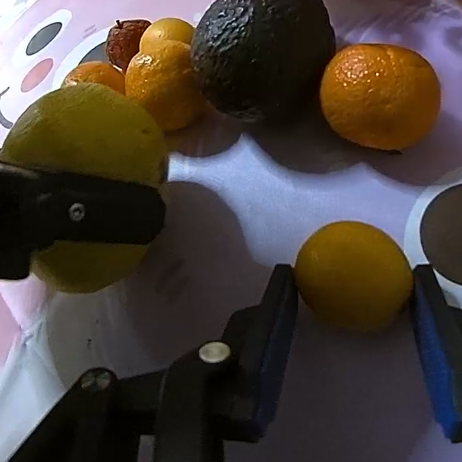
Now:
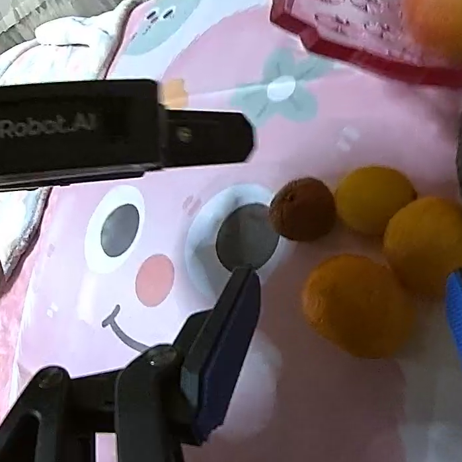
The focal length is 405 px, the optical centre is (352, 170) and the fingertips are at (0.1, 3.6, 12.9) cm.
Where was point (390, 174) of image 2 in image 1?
[182, 26]
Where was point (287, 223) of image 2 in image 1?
[110, 44]
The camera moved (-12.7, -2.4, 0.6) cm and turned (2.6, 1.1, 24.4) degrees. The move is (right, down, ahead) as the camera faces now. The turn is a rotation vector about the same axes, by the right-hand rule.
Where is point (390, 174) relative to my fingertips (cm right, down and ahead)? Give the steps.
Match in image 1: (182, 26)
Lens distortion: too large to triangulate
Depth: about 17.9 cm
Right of the camera = (x - centre x) * depth / focal length = (390 - 352) * 17.9 / 405 = 1.7 cm
Down from the camera = (y - centre y) * depth / focal length = (174 - 170) * 17.9 / 405 = 0.2 cm
From the fingertips = (right, down, depth) - fingertips = (1.7, 0.2, 17.9) - (0.1, 3.6, 12.9) = (1.6, -3.4, 5.0) cm
Between the fingers? no
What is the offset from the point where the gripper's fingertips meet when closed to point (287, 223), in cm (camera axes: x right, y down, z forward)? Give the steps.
Match in image 1: (110, 44)
Lens distortion: too large to triangulate
Depth: about 18.7 cm
Right of the camera = (x - centre x) * depth / focal length = (287 - 352) * 18.7 / 405 = -3.0 cm
Down from the camera = (y - centre y) * depth / focal length = (223 - 170) * 18.7 / 405 = 2.4 cm
From the fingertips = (right, down, depth) - fingertips = (-3.0, 2.4, 18.7) - (0.1, 3.6, 12.9) = (-3.1, -1.2, 5.8) cm
Between the fingers? no
